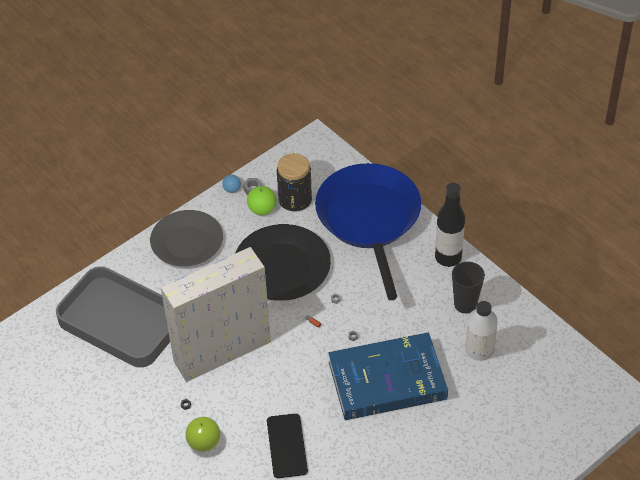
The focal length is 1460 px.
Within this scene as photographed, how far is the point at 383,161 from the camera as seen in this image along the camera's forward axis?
4.499 metres

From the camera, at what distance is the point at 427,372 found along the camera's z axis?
3.022m

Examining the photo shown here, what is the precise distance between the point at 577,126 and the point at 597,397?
171.4cm

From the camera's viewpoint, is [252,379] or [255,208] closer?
[252,379]

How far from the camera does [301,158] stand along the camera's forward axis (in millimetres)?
3288

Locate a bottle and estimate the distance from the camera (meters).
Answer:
(481, 332), 3.002 meters

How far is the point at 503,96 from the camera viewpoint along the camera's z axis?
15.300 ft

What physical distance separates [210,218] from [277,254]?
18.1 cm

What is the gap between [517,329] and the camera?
10.267 feet

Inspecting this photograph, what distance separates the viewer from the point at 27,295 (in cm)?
420.3

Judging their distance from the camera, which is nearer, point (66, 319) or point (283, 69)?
point (66, 319)

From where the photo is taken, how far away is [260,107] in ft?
15.278

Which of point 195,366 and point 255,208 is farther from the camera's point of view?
point 255,208

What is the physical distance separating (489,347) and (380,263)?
1.017ft

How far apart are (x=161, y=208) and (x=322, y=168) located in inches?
42.59

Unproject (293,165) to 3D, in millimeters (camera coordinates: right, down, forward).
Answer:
(-59, -167, 3276)

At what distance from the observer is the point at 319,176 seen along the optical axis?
341.8 cm

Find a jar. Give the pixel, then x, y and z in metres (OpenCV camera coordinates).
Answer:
[294, 182], at (-0.057, -0.128, 3.269)

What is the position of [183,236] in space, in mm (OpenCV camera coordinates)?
(-308, -8, 3307)
